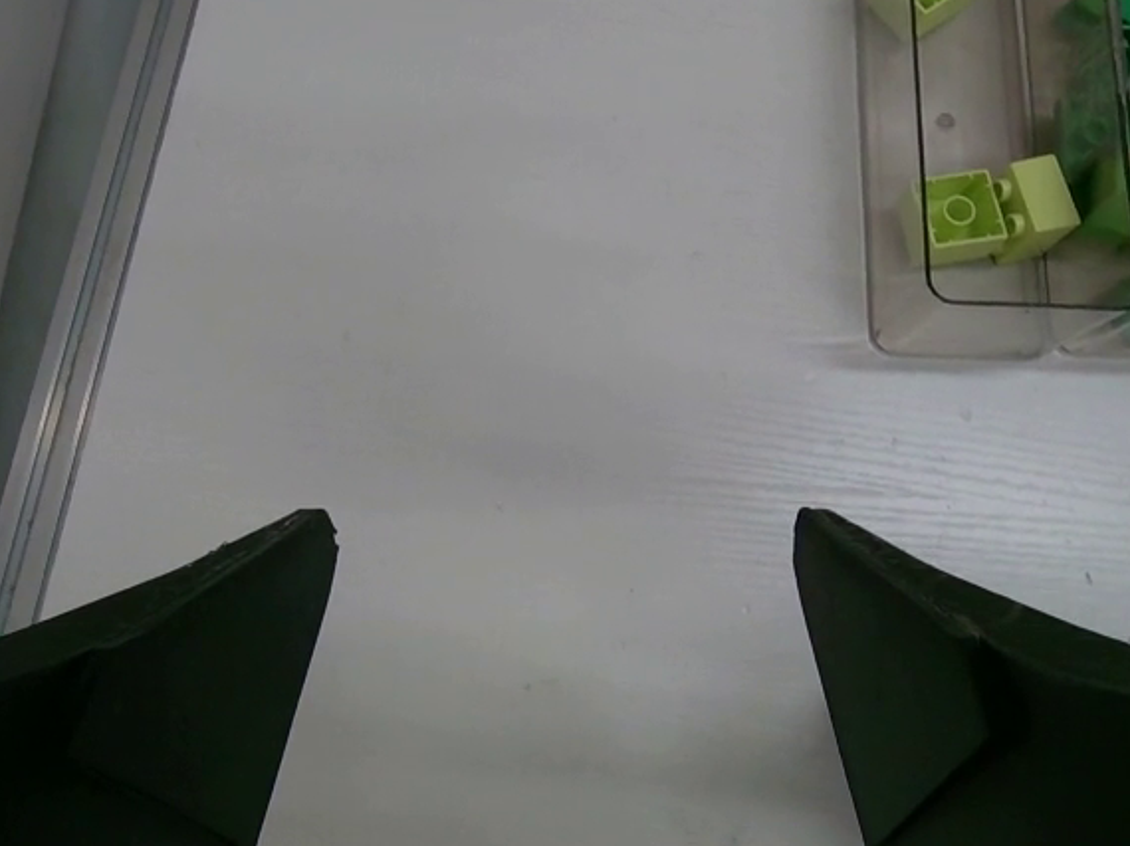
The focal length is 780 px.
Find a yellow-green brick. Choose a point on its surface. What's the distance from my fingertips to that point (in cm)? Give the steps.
Where the fingertips would meet: at (557, 525), depth ≈ 14.9 cm
Yellow-green brick: at (1043, 216), depth ≈ 30.5 cm
Forward = object depth - fingertip depth = 30.5 - 14.9 = 15.6 cm
Right of the fingertips ≈ 18.7 cm
Down from the fingertips ≈ -10.5 cm
Total distance = √(forward² + right² + down²) = √(15.6² + 18.7² + (-10.5)²) = 26.5 cm
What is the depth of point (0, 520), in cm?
36.1
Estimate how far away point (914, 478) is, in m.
0.316
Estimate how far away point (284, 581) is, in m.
0.128
